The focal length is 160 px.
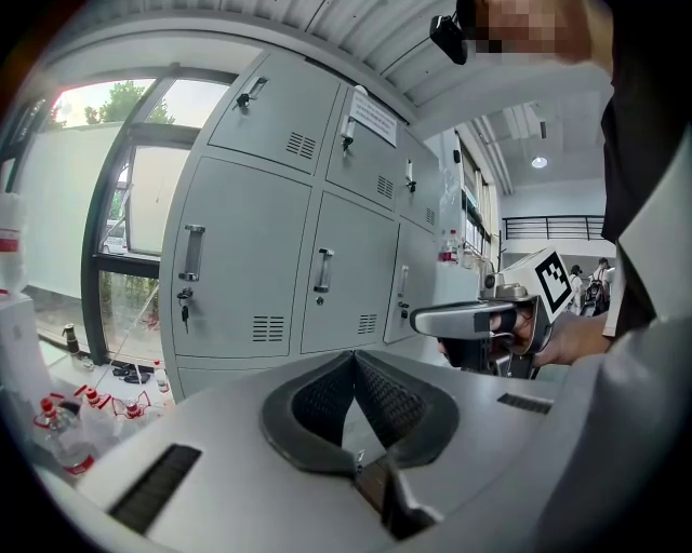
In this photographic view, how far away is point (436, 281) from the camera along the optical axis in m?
0.71

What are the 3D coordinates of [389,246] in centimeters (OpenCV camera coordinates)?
(14.0, -9.3, 52.5)

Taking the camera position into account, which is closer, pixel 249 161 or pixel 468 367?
pixel 468 367

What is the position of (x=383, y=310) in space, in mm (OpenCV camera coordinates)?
(121, 121, 535)

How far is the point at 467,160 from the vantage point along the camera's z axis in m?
3.21

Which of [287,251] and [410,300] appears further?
[410,300]

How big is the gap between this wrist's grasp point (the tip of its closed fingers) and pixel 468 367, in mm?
179

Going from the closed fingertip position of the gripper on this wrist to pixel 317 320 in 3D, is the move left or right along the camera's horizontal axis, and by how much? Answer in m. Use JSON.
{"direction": "left", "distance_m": 0.085}

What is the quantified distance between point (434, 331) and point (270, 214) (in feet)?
1.18

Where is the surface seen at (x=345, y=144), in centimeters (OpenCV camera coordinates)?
(-0.6, -37.1, 39.0)

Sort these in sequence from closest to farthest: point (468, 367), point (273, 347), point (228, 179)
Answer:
1. point (468, 367)
2. point (228, 179)
3. point (273, 347)

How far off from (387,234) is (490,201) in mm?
6085

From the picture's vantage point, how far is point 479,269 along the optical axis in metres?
2.10

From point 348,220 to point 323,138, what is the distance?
243mm

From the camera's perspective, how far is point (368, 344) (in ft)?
1.67

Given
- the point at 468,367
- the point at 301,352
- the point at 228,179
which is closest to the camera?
the point at 468,367

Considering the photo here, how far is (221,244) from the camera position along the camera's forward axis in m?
0.28

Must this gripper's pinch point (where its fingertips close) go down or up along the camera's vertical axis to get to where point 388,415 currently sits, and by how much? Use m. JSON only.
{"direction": "down", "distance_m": 0.021}

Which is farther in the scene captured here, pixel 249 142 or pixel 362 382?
pixel 249 142

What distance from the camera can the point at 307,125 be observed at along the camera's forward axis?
33.8 cm

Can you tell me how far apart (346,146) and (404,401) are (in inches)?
21.26

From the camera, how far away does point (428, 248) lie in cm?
66.0

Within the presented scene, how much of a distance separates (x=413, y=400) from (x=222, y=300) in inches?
14.25

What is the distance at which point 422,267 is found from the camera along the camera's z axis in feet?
2.10

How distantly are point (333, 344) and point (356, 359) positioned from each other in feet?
1.22

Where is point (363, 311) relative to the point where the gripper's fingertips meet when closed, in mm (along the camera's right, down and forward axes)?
(42, 59, 378)

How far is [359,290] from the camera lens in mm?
471
